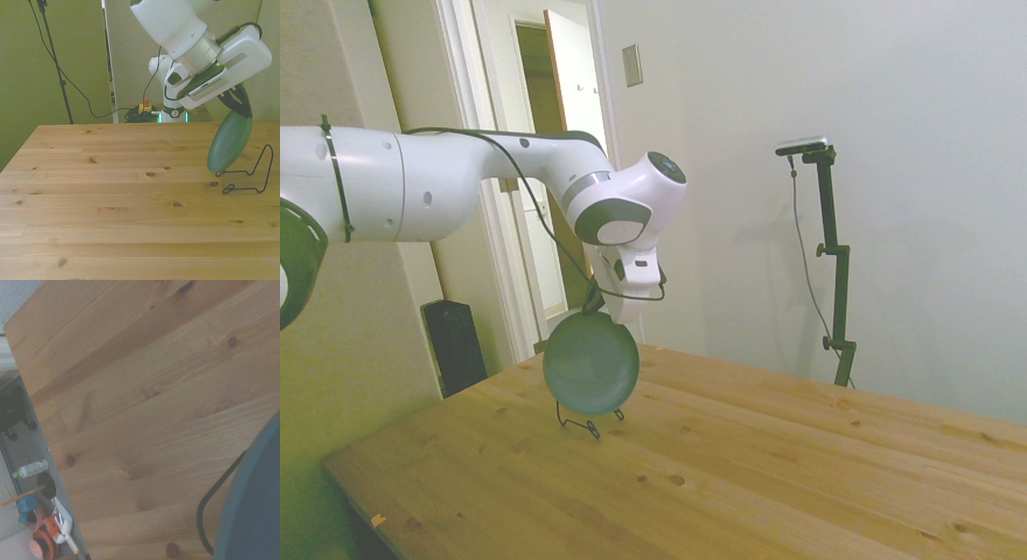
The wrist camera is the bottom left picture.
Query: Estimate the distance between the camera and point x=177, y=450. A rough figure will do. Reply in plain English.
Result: Point x=177, y=450 appears at a camera distance of 420 millimetres.
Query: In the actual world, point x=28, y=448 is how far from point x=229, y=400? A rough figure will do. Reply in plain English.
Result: The Euclidean distance from point x=28, y=448 to point x=229, y=400 measures 1674 millimetres.
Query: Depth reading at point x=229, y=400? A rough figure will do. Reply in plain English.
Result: The scene depth at point x=229, y=400 is 366 millimetres.
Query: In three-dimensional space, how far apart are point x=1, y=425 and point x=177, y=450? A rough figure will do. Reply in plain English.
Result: The Euclidean distance from point x=1, y=425 to point x=177, y=450 measures 1511 millimetres.
